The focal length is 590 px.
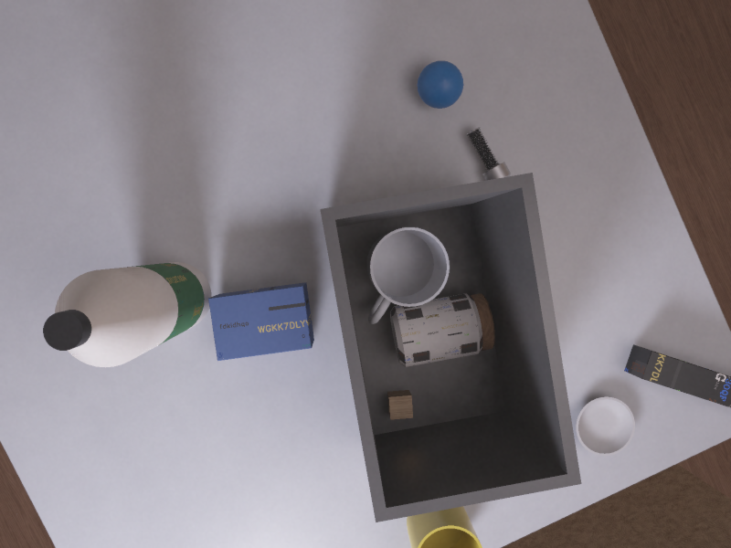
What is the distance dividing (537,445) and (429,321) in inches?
7.14

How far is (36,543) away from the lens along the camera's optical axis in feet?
5.238

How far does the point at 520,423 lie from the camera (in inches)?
28.19

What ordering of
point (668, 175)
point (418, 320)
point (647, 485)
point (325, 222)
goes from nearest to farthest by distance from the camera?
point (325, 222), point (418, 320), point (647, 485), point (668, 175)

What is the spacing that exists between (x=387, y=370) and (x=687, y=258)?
42.3 centimetres

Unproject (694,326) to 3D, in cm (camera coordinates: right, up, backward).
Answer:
(43.8, -7.0, -79.1)

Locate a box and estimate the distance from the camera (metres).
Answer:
(261,321), 0.705 metres

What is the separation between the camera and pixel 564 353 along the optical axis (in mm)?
786

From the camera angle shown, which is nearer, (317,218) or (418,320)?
(418,320)

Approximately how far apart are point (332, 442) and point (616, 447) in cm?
37.3

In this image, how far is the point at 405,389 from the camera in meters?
0.777

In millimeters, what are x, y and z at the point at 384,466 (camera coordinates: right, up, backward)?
(21, -216, -666)

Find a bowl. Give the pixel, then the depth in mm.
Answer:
(605, 426), 788 mm

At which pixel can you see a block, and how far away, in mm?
[399,405], 749 mm

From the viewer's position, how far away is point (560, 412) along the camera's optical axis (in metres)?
0.564

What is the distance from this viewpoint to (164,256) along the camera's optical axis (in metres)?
0.761

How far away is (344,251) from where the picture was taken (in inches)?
30.15

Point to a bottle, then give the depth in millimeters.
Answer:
[126, 311], 507 millimeters

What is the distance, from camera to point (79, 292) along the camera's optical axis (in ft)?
1.635

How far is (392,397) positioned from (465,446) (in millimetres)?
112

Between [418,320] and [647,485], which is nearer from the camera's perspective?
[418,320]
